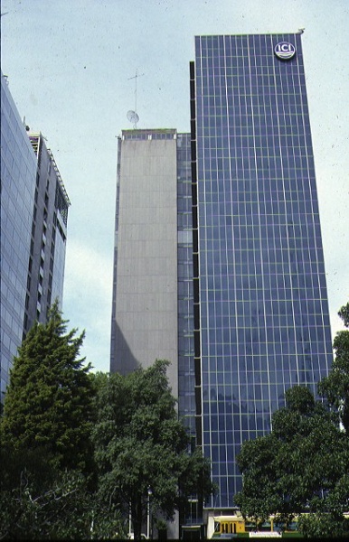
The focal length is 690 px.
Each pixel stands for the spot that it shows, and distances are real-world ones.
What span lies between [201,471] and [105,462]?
7639 millimetres

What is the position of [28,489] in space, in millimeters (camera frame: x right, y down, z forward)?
(-5817, 8699, 27562)

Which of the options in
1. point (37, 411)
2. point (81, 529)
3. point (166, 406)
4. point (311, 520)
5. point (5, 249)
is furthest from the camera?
point (5, 249)

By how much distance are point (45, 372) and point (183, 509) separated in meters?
15.8

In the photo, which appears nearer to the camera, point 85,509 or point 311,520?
point 85,509

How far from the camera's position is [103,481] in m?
47.8

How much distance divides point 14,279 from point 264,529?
3832 centimetres

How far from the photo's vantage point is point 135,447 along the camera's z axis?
49.5 metres

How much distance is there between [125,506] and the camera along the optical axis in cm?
5447

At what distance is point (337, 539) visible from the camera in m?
25.1

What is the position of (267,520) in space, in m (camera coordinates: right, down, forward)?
(5.75, 15.50, 42.91)

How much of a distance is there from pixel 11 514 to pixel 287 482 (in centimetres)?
1831

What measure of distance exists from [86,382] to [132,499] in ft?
32.6

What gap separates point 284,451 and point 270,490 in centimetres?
273

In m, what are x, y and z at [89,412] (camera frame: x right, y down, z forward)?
(-5.68, 9.51, 46.50)

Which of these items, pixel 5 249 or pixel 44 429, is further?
pixel 5 249

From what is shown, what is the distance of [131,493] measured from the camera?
48.9m

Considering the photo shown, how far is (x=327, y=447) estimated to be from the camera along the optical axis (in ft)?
128

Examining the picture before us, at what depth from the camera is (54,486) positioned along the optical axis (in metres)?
30.1

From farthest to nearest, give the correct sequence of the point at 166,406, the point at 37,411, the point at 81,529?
the point at 166,406, the point at 37,411, the point at 81,529

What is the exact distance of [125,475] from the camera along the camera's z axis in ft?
155

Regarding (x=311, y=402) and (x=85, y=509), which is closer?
(x=85, y=509)

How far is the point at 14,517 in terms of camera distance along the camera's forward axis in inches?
1030
